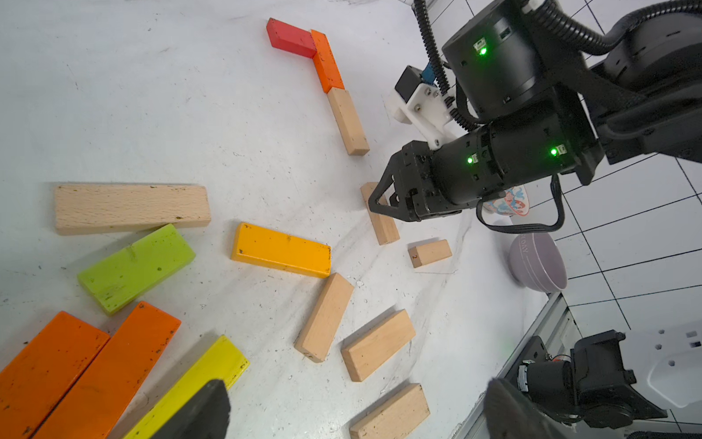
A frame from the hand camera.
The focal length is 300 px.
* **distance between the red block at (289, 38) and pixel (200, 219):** 26 centimetres.
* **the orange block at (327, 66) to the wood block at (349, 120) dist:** 8 centimetres.
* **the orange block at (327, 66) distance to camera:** 41 centimetres.
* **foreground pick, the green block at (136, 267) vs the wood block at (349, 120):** The green block.
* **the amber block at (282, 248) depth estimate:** 27 centimetres.
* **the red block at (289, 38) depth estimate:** 38 centimetres.
